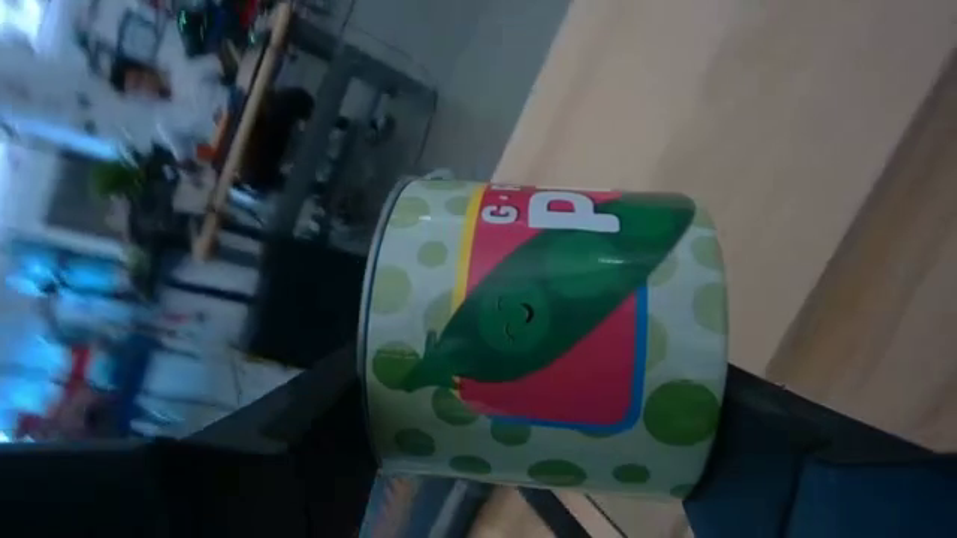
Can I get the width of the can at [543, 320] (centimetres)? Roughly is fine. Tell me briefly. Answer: The width across the can at [543, 320] works out to 6 cm.
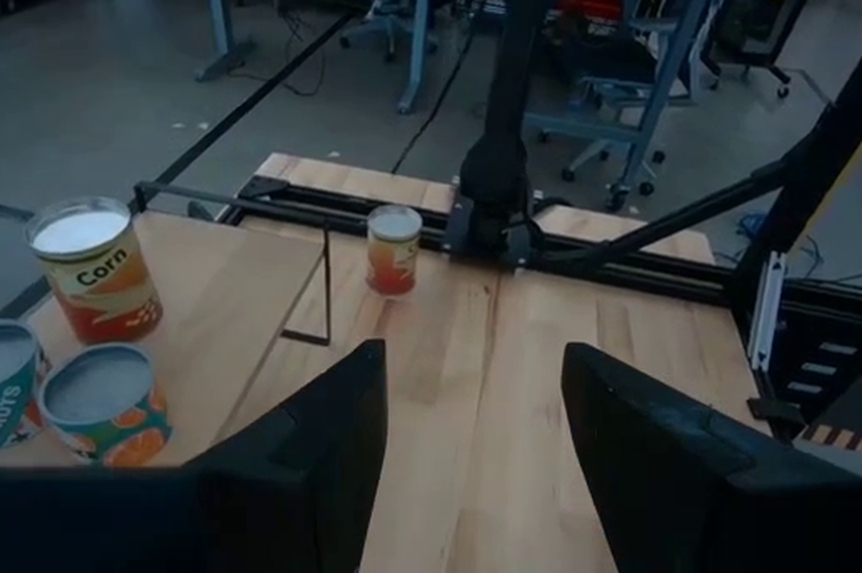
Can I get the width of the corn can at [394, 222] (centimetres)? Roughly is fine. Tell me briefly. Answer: The width across the corn can at [394, 222] works out to 6 cm.
